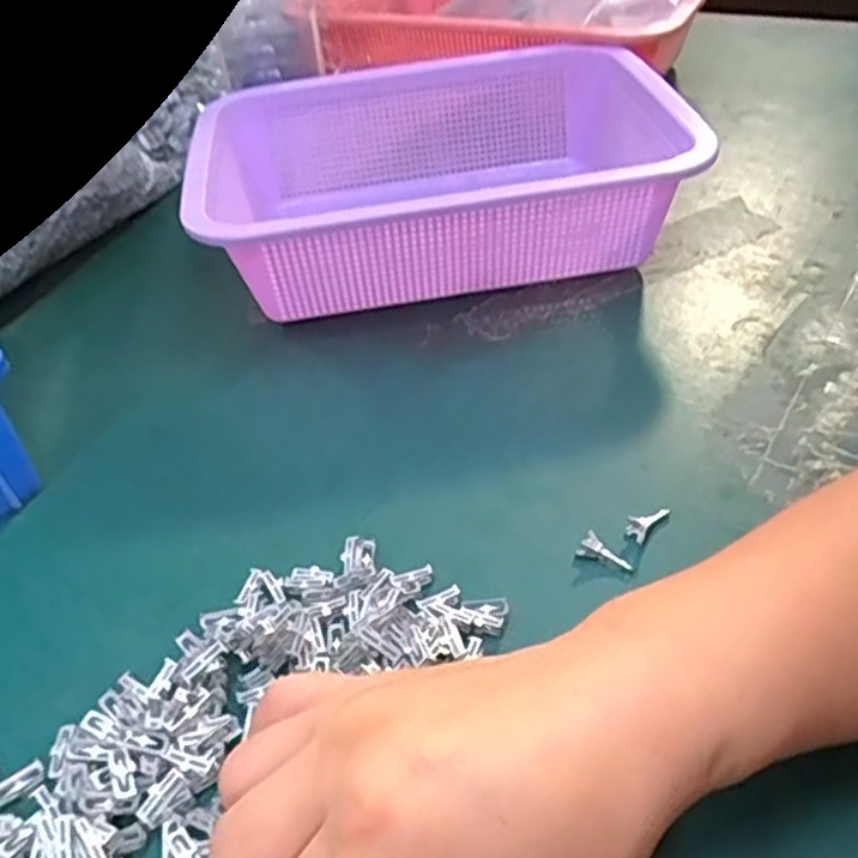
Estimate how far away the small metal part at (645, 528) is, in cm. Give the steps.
Edge pixels: (668, 508), (636, 543)
Physical size: about 1.9 cm
Size in pixels = sqrt((668 - 636)^2 + (543 - 508)^2) = 47 px
Focal length: about 810 px
Distance = focal length * physical size / size in pixels = 810 * 1.9 / 47 = 32.7 cm
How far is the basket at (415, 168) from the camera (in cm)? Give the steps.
Edge pixels: (180, 218), (716, 137)
Physical size: about 31.2 cm
Size in pixels = sqrt((716 - 180)^2 + (218 - 137)^2) = 542 px
Distance = focal length * physical size / size in pixels = 810 * 31.2 / 542 = 46.6 cm
